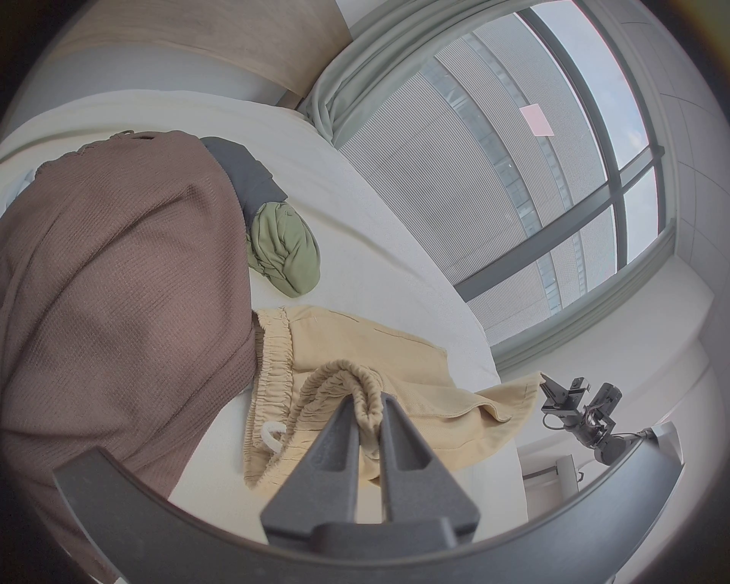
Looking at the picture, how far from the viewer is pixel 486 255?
1.28 metres

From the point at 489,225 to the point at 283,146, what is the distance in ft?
4.22

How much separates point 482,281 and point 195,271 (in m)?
1.55

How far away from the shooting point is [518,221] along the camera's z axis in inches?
43.14

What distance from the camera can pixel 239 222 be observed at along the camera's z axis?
170 mm

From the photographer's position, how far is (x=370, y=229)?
53.4 cm

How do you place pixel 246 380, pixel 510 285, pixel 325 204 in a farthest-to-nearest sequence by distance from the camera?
pixel 510 285 > pixel 325 204 > pixel 246 380

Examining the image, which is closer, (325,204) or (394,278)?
(325,204)

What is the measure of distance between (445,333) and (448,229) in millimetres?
874

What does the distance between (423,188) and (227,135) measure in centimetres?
107.8

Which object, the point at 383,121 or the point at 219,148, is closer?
the point at 219,148

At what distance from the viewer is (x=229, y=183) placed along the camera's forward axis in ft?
0.54

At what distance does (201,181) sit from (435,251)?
136.9 centimetres

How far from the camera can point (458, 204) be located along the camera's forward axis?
1106mm

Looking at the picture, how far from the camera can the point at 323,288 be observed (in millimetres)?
287

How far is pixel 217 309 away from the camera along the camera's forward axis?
132 millimetres

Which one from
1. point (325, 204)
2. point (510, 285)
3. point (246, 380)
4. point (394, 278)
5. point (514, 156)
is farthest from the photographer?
point (510, 285)

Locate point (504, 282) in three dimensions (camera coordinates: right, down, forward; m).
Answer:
(1.044, -0.073, 1.280)

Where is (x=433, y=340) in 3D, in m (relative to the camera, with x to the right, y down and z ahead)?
(0.181, 0.126, 0.495)

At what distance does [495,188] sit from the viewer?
100.6 centimetres

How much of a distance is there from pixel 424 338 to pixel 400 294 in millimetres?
123

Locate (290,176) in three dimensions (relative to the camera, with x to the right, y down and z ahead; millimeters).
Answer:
(-158, -245, 366)

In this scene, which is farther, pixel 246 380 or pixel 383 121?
pixel 383 121
